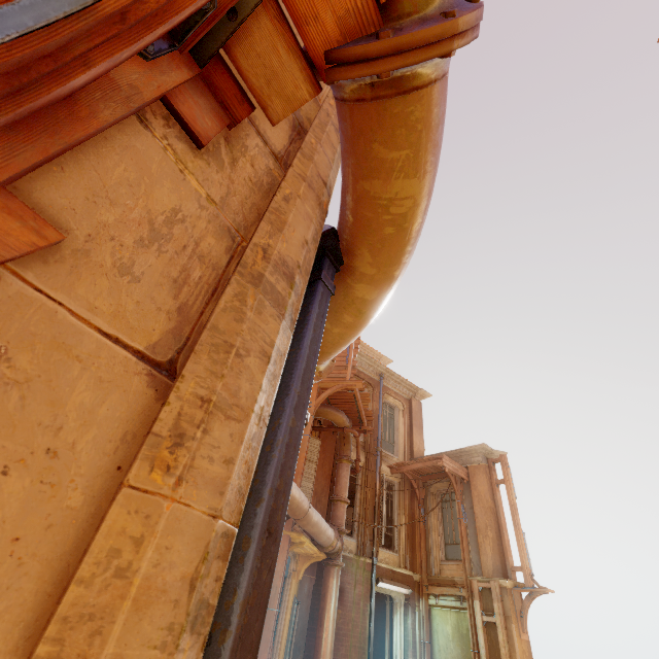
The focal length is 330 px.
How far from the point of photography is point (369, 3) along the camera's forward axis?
1131 mm

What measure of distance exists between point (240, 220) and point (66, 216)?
668 millimetres

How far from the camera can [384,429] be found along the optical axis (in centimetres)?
1625

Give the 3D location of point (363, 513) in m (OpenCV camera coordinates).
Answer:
(1.34, 7.15, 12.81)

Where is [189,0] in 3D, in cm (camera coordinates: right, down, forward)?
(-37, -88, 88)

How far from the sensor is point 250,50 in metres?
1.27

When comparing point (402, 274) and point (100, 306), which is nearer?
point (100, 306)

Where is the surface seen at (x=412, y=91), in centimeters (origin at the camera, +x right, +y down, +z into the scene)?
(34, -97, 133)

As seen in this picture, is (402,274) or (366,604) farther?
(366,604)

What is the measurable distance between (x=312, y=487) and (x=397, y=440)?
6395 millimetres

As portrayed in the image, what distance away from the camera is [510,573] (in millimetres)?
11086

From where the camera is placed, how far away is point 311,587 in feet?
33.1

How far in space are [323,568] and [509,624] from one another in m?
5.94

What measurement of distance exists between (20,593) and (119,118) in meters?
1.16

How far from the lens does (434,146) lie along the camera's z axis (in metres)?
1.55

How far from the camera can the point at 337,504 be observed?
37.2ft

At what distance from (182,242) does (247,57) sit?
2.67 ft

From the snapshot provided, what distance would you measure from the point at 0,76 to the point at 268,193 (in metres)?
1.08

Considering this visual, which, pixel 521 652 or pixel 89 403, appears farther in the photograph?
pixel 521 652

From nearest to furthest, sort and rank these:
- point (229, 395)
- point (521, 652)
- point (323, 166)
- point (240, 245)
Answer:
point (229, 395) < point (240, 245) < point (323, 166) < point (521, 652)

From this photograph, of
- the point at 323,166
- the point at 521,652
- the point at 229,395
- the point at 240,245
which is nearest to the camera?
the point at 229,395

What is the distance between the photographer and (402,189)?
163 centimetres

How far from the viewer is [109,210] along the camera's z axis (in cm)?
91
